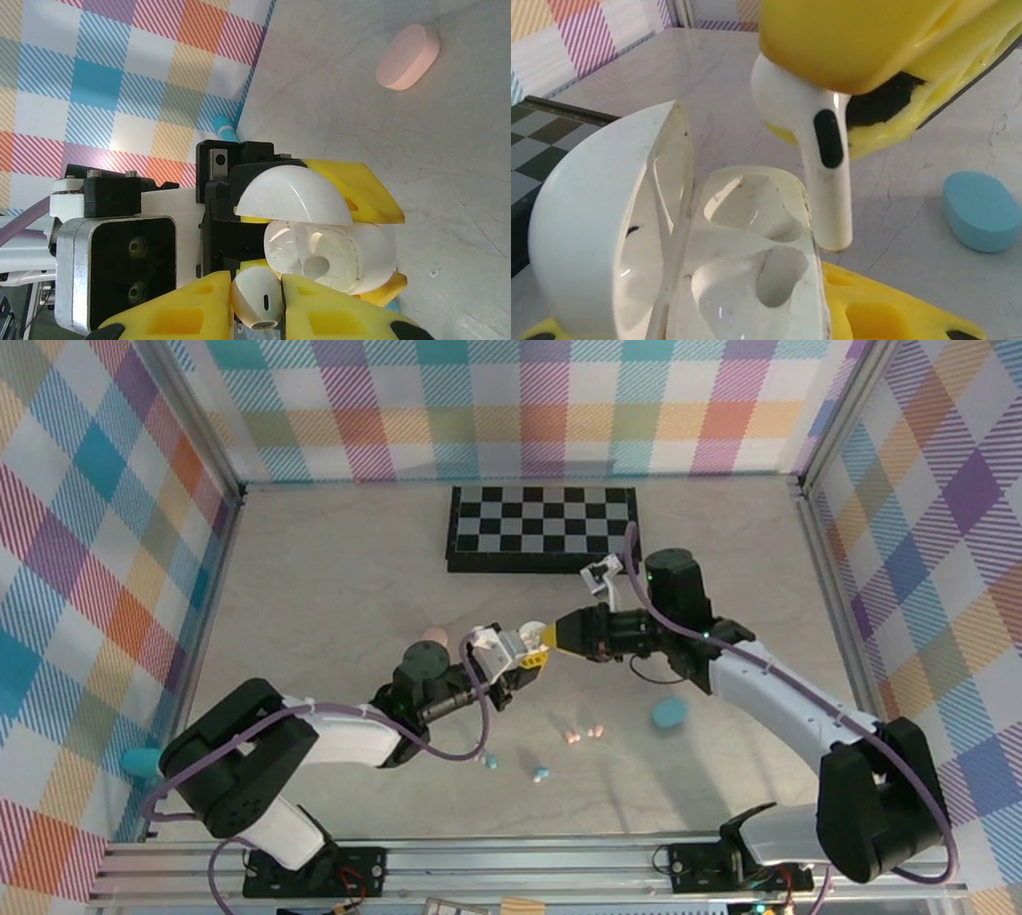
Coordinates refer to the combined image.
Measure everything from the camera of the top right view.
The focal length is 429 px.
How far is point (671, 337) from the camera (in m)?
0.053
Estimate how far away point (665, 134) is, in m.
0.069
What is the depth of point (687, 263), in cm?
6.0
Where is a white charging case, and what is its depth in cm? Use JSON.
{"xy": [729, 299], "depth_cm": 5.6}
